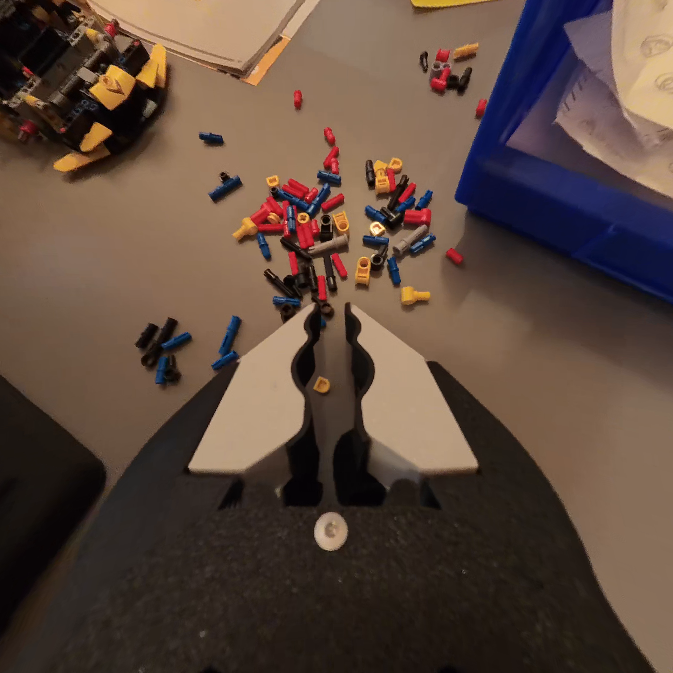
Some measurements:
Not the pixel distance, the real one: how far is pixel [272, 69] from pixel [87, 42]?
13.0 cm.
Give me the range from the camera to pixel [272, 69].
21.1 cm.
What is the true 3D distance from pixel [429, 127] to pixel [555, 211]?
11.2 cm.
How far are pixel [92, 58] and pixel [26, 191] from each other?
10.3 cm.
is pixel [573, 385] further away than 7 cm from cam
Yes.
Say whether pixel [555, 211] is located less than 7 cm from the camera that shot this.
No.
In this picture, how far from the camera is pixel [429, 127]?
18.8 cm.
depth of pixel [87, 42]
20.0 cm.
